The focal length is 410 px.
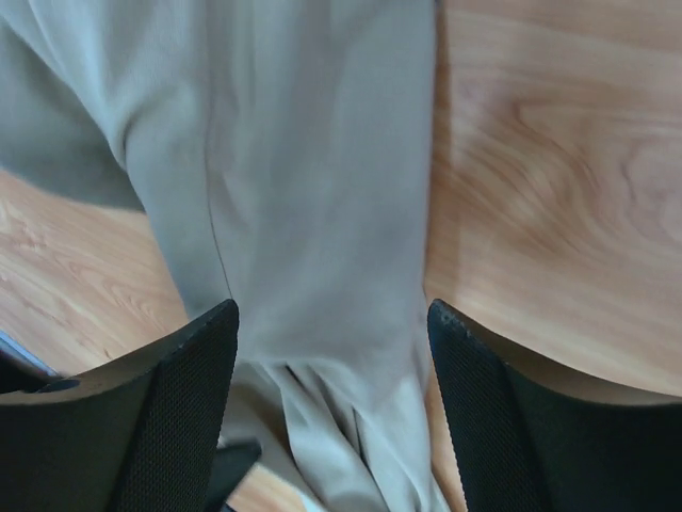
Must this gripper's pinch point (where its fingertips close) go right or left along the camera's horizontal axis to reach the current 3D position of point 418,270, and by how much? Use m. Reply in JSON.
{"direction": "right", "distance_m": 0.036}

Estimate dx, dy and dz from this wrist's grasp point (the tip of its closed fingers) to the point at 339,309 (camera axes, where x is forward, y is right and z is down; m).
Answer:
(0.027, 0.002, 0.003)

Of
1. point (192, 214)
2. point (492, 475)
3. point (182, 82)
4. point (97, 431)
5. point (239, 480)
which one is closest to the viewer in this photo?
point (97, 431)

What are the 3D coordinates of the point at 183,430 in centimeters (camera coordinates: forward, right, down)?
(9.8, -3.7, 4.2)

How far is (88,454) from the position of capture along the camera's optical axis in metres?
0.062

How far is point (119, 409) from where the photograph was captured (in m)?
0.070

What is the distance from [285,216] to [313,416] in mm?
108

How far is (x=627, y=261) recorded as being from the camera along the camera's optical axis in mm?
149

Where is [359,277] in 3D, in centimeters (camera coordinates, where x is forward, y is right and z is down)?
(17.5, 1.0, 1.0)

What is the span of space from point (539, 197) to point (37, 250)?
0.403 m

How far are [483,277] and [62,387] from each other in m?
0.155

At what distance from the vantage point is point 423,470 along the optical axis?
0.209 metres

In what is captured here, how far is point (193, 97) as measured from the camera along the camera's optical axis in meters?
0.129

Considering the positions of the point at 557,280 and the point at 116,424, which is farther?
the point at 557,280

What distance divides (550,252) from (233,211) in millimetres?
125

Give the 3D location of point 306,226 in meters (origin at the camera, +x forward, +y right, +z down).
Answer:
(0.171, -0.012, -0.011)

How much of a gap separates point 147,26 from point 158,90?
0.018m

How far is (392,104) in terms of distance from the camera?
153 millimetres

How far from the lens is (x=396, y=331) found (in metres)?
0.177

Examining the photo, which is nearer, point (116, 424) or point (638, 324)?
point (116, 424)

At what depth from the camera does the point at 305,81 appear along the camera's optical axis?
5.77 inches

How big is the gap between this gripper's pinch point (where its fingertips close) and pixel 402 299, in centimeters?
4.0

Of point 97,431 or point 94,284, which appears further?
point 94,284

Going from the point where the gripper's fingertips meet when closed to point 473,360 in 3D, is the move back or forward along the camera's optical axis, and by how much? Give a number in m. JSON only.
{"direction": "back", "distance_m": 0.046}

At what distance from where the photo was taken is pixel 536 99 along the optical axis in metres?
0.145

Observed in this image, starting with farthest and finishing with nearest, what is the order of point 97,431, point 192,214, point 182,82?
1. point 192,214
2. point 182,82
3. point 97,431

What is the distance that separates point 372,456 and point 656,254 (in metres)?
0.156
